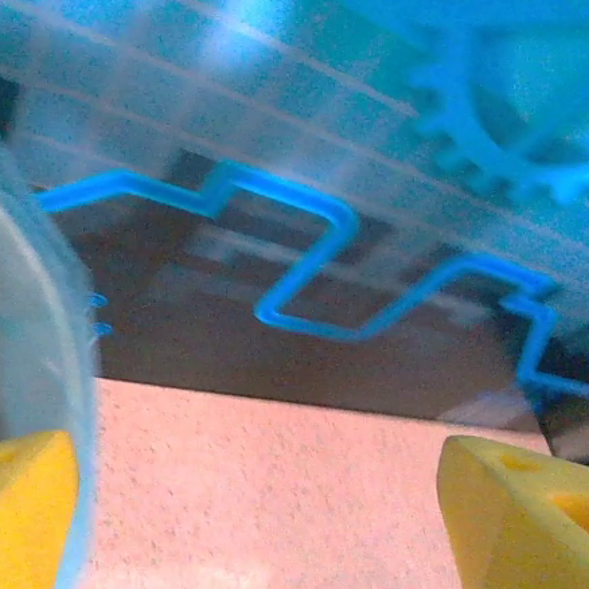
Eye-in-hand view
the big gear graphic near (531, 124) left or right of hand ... Right.
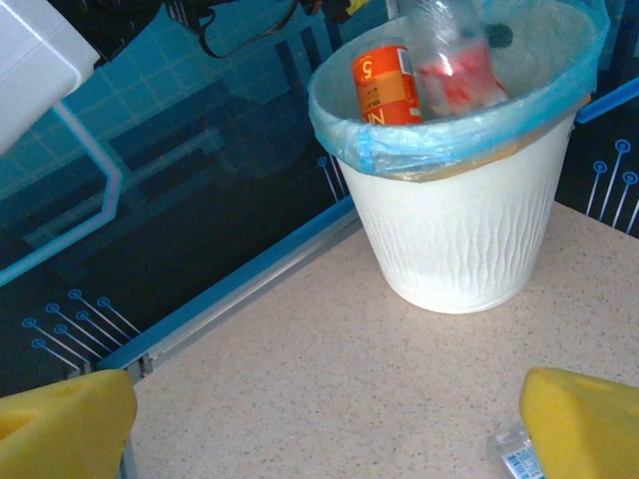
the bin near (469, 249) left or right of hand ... Right.
